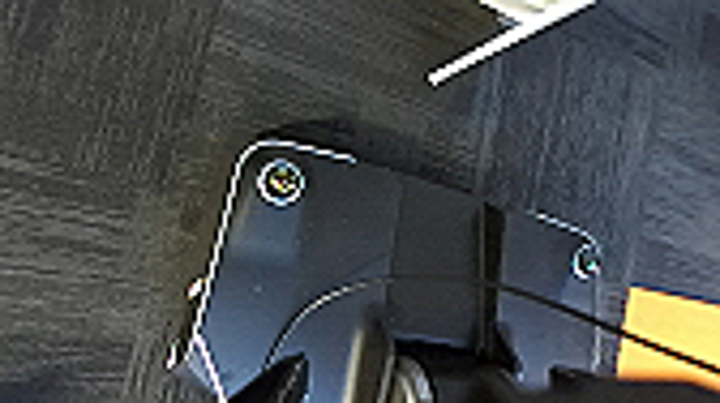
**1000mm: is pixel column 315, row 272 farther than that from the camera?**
no

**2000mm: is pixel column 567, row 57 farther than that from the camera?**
no

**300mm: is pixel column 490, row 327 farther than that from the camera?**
yes

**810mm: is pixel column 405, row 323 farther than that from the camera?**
no

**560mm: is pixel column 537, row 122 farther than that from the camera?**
yes

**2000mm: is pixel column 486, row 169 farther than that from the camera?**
no

